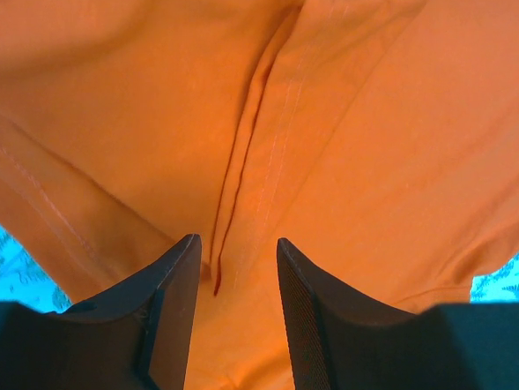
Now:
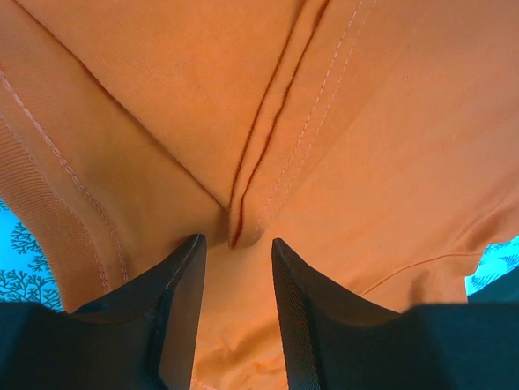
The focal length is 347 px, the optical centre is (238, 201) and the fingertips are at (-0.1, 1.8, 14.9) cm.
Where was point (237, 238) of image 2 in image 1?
[218, 287]
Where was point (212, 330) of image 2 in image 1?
[217, 368]
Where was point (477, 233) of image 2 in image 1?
[461, 265]
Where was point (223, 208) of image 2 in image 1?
[205, 265]
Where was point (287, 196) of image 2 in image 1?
[256, 250]
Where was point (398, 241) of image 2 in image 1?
[379, 279]
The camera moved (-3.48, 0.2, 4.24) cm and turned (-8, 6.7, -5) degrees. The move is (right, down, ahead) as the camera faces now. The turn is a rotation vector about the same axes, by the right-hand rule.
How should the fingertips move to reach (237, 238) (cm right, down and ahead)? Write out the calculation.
Same point in image 1: (218, 287)
Lens distortion: small
Corrected for the turn = (218, 287) rotated by (8, -6.7, 5) degrees = (172, 234)
Disparity in x = 172 − 237 = -65 px
Pixels from centre = 172 − 238 = -66 px
Depth = (focal length × move right − pixels from centre × move ahead) ÷ disparity = (347 × (-3.48) − (-66) × 4.24) ÷ (-65) = (-1207.56 − (-279.84)) ÷ (-65) = -927.72 ÷ (-65) = 14.3 cm
Right of the camera = (x − centre x) × depth ÷ focal length = (237 − 238) × 14.3 ÷ 347 = 0.0 cm
Down from the camera = (y − centre y) × depth ÷ focal length = (238 − 201) × 14.3 ÷ 347 = 1.5 cm
Offset = (right, down, depth) − fingertips = (0.0, 1.5, 14.3) − (-0.1, 1.8, 14.9) = (0.1, -0.3, -0.6) cm
Between the fingers? yes
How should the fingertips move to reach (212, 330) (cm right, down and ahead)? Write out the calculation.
Same point in image 1: (217, 368)
Lens distortion: small
Corrected for the turn = (217, 368) rotated by (8, -6.7, 5) degrees = (166, 310)
Disparity in x = 166 − 212 = -46 px
Pixels from centre = 166 − 238 = -72 px
Depth = (focal length × move right − pixels from centre × move ahead) ÷ disparity = (347 × (-3.48) − (-72) × 4.24) ÷ (-46) = (-1207.56 − (-305.28)) ÷ (-46) = -902.28 ÷ (-46) = 19.6 cm
Right of the camera = (x − centre x) × depth ÷ focal length = (212 − 238) × 19.6 ÷ 347 = -1.5 cm
Down from the camera = (y − centre y) × depth ÷ focal length = (330 − 201) × 19.6 ÷ 347 = 7.3 cm
Offset = (right, down, depth) − fingertips = (-1.5, 7.3, 19.6) − (-0.1, 1.8, 14.9) = (-1.4, 5.5, 4.7) cm
Between the fingers? no
